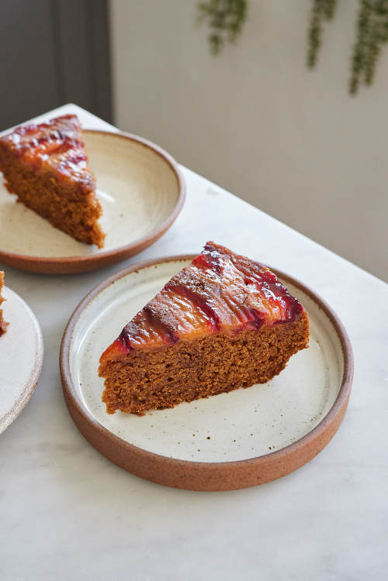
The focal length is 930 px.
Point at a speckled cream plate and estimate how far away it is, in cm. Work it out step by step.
Location: (214, 421)
Opposite edges: (60, 368), (340, 421)
Size in pixels = √((340 - 60)² + (421 - 368)²) = 285 px
Real size ≈ 17.4 cm
Depth = focal length · real size / size in pixels = 930 · 17.4 / 285 = 56.8 cm
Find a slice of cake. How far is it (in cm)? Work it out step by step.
Location: (204, 335)
Opposite edges: (103, 392), (288, 293)
Size in pixels = √((288 - 103)² + (392 - 293)²) = 210 px
Real size ≈ 13.0 cm
Depth = focal length · real size / size in pixels = 930 · 13.0 / 210 = 57.6 cm
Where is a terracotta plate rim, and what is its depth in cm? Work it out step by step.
Location: (206, 470)
Opposite edges: (66, 403), (336, 431)
Size in pixels = √((336 - 66)² + (431 - 403)²) = 271 px
Real size ≈ 15.6 cm
Depth = focal length · real size / size in pixels = 930 · 15.6 / 271 = 53.5 cm
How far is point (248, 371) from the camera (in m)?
0.593
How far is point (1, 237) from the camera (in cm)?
71.0
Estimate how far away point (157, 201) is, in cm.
74.8
